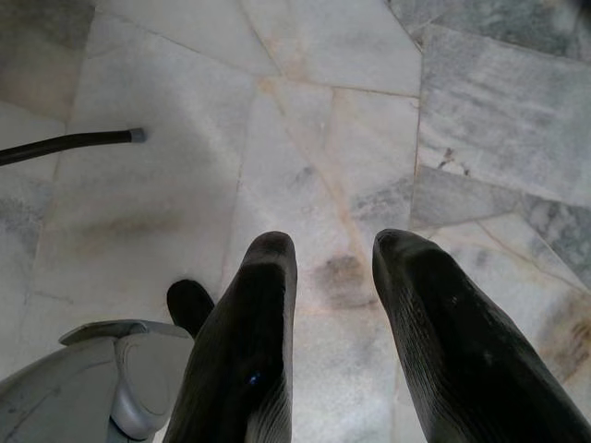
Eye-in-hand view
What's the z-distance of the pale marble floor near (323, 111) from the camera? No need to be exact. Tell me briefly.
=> Looks like 28 in.
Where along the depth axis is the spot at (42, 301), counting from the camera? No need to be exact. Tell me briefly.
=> Looks like 25 in.
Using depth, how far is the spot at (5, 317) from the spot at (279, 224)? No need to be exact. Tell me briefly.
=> 19 in
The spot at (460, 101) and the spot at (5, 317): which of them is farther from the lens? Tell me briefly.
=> The spot at (460, 101).
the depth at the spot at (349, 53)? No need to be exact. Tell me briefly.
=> Approximately 29 in.
